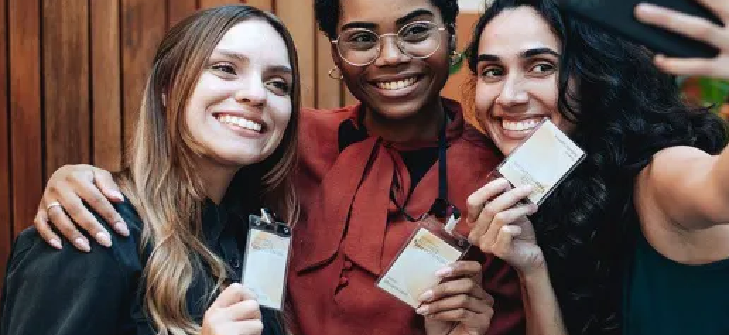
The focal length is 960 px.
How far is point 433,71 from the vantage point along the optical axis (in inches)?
69.0

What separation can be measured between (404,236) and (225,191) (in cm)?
32

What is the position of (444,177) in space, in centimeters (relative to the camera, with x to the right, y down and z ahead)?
(14, 2, 171)

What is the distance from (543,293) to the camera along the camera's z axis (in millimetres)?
1557

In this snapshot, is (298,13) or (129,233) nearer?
(129,233)

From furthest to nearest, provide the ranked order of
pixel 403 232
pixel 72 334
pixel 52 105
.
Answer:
1. pixel 52 105
2. pixel 403 232
3. pixel 72 334

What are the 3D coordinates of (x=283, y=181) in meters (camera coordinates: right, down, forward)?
(-0.14, 0.03, 1.71)

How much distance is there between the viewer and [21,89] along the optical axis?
2305mm

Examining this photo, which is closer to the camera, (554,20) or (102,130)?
(554,20)

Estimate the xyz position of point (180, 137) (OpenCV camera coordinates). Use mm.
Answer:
(-290, -46, 1540)

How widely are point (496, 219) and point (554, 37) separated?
0.36 m

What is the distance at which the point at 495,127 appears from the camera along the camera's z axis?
1614mm

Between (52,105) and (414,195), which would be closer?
(414,195)

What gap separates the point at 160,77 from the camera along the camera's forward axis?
1.57 m

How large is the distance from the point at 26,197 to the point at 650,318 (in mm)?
1530

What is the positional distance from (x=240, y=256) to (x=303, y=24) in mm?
1158

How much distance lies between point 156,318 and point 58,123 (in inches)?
42.6

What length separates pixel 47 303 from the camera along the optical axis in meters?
1.36

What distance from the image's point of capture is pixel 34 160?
7.66ft

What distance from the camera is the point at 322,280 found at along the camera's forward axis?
65.5 inches

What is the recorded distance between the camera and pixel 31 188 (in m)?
2.34

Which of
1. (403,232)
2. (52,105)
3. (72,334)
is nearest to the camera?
(72,334)

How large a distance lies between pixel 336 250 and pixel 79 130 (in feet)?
3.22
